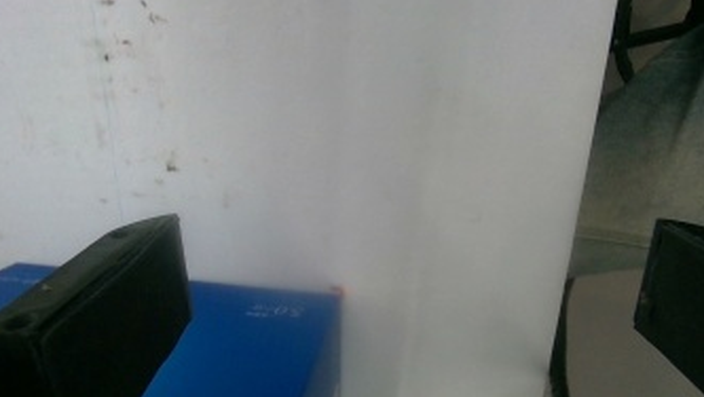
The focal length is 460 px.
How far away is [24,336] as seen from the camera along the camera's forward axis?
56mm

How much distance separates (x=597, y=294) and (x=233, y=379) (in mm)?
970

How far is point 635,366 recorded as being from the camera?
1.022 meters

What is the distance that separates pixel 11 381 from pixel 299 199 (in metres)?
0.237

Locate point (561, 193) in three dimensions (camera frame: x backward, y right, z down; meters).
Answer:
(-0.267, 0.124, -0.003)

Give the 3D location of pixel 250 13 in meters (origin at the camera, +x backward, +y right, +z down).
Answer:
(-0.268, -0.058, -0.106)

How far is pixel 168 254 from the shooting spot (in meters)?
0.087

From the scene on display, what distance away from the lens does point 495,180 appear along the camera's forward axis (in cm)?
27.1

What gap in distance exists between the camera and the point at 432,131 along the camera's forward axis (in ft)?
0.885

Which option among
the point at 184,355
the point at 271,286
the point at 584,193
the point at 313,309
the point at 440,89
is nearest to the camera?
the point at 184,355

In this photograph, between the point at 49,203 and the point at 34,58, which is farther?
the point at 49,203

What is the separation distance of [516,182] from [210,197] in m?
0.193

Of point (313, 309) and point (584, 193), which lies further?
point (584, 193)

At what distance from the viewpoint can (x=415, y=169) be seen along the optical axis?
0.277 m

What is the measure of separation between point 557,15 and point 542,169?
8.4cm

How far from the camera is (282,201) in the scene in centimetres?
29.6

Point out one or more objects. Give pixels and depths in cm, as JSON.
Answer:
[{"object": "blue box", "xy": [235, 374], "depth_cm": 22.7}]

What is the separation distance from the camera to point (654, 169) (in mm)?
370
